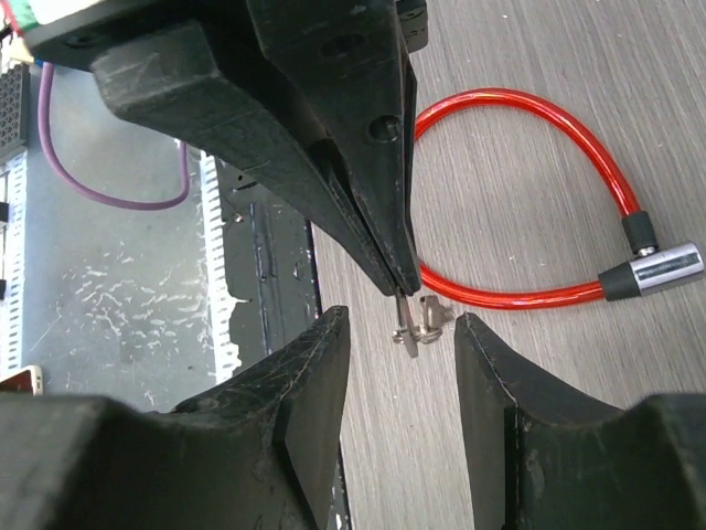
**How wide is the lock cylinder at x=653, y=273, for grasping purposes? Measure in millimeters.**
I'd say 23 mm.

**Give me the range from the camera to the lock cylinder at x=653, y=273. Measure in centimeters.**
29.8 cm, roughly.

